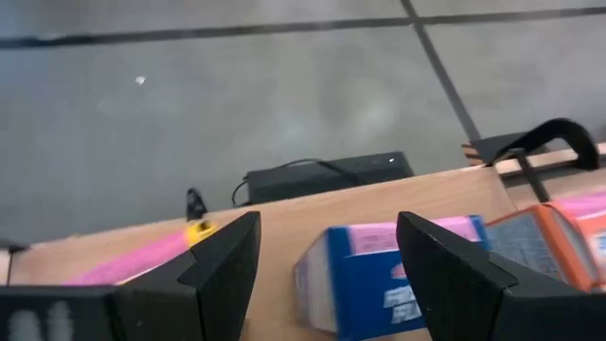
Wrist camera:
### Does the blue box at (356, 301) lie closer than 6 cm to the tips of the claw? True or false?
True

